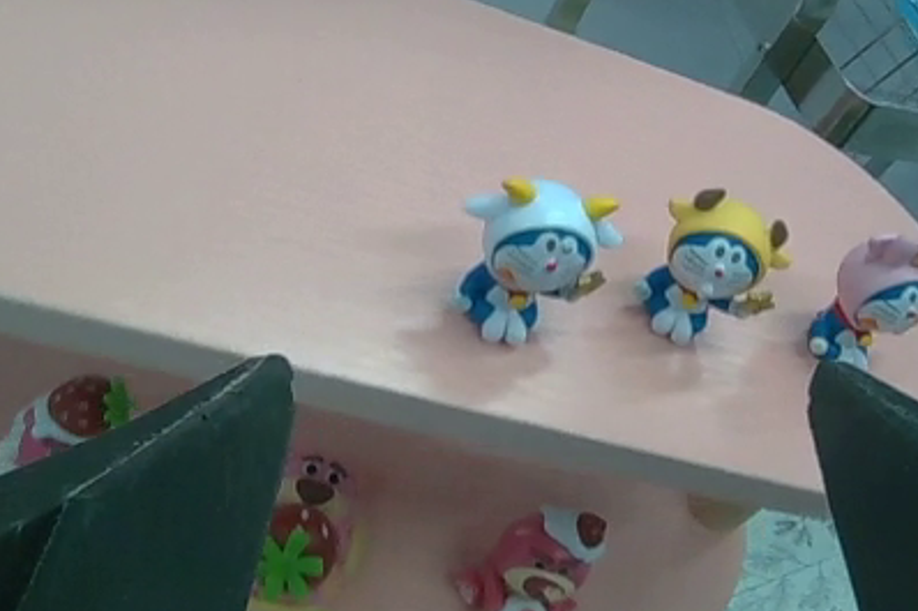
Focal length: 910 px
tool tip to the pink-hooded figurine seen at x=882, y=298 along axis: 0.083 m.
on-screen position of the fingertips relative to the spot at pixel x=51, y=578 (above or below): Above.
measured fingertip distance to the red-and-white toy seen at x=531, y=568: 0.213 m.
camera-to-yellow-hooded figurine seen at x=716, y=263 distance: 0.247 m.
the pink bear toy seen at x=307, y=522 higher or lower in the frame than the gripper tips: Lower.
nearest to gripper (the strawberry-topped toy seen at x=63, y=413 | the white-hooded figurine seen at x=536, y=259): The white-hooded figurine.
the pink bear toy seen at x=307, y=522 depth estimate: 0.311 m.
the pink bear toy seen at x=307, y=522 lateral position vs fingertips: 0.085 m left.
